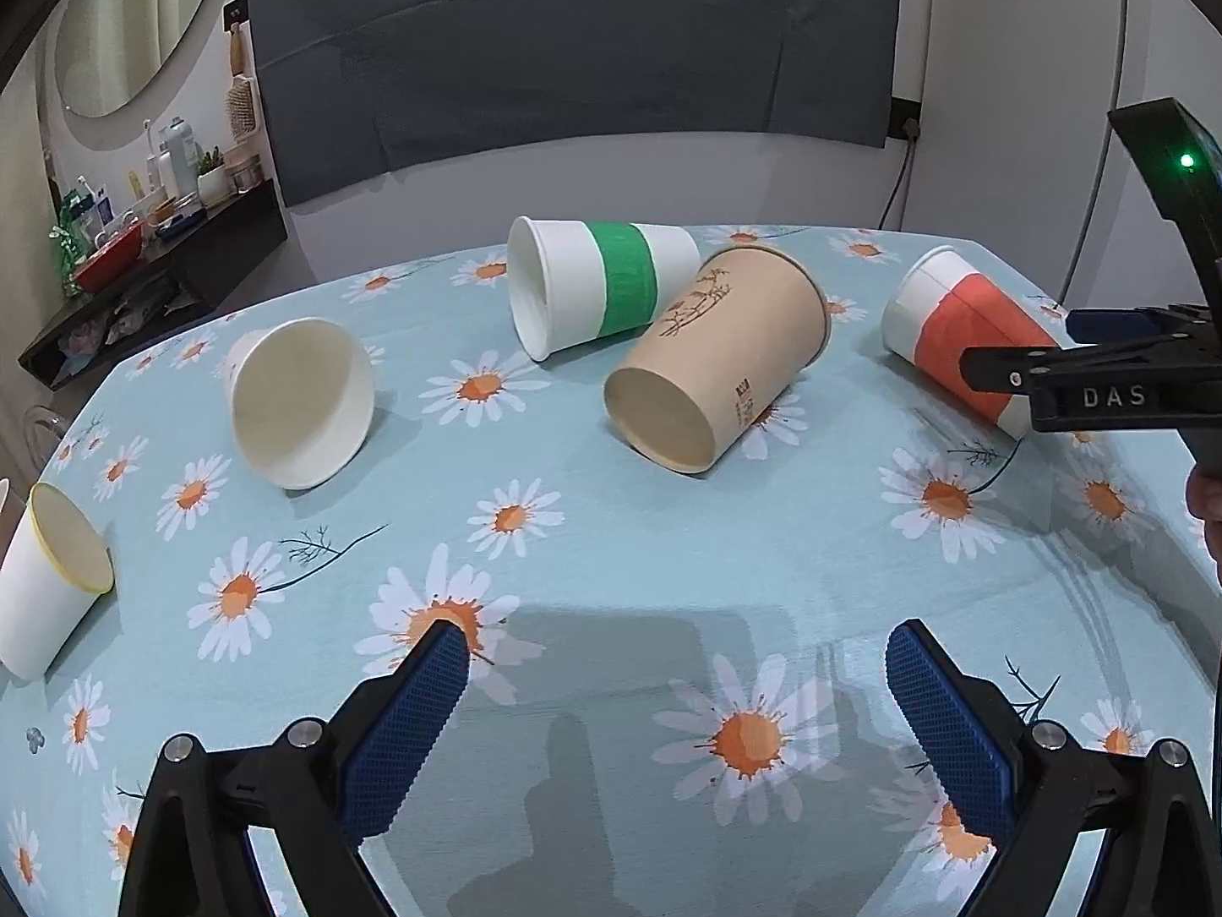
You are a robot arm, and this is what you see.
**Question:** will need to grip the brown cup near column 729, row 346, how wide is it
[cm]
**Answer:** about 5.4 centimetres

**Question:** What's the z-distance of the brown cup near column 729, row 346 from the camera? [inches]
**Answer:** about 7.2 inches

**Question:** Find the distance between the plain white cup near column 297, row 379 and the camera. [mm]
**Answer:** about 185 millimetres

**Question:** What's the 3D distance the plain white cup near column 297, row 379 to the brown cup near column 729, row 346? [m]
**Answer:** about 0.188 metres

